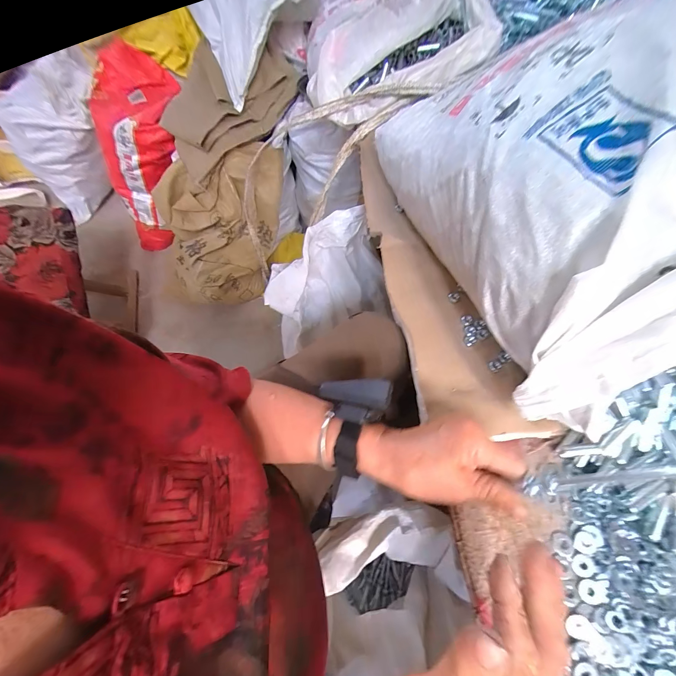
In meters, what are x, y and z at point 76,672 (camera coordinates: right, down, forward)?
(-0.114, 0.146, 0.129)

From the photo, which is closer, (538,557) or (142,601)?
(142,601)

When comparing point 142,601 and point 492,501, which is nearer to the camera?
point 142,601

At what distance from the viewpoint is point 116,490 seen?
16.7 centimetres

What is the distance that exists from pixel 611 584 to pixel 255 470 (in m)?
0.336

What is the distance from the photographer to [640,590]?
10.21 inches

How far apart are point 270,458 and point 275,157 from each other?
681 millimetres

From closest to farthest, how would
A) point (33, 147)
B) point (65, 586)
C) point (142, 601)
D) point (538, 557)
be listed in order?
point (65, 586) → point (142, 601) → point (538, 557) → point (33, 147)

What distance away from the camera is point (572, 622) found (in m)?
0.261

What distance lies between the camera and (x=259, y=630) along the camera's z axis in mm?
200

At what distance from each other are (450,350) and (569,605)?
258 millimetres

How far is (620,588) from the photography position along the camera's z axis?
0.868 ft

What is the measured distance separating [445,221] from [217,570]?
0.384 metres

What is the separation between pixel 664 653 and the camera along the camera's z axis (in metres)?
0.242

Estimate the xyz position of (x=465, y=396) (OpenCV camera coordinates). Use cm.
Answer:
(14.6, 6.7, 34.0)

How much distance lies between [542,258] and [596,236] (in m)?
0.035

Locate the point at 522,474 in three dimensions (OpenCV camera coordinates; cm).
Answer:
(14.8, 10.9, 23.7)

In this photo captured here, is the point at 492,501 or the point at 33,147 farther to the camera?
the point at 33,147

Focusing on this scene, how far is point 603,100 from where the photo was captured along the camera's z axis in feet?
0.778

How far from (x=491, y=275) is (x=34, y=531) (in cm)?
35.2

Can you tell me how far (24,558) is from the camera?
12.8cm

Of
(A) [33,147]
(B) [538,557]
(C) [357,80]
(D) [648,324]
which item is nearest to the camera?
(B) [538,557]

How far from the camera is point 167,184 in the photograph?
756 mm
